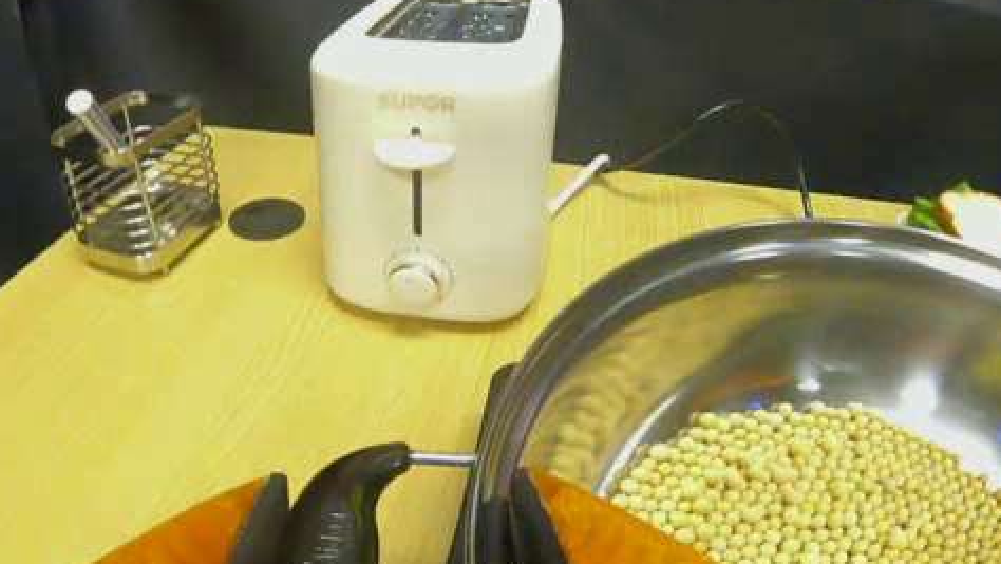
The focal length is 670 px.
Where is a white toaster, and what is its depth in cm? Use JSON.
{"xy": [436, 70], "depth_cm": 30.7}
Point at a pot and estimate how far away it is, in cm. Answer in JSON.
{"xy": [830, 309], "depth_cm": 22.7}
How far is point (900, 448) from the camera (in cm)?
19.9
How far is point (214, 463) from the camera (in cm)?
26.9
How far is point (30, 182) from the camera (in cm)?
70.8
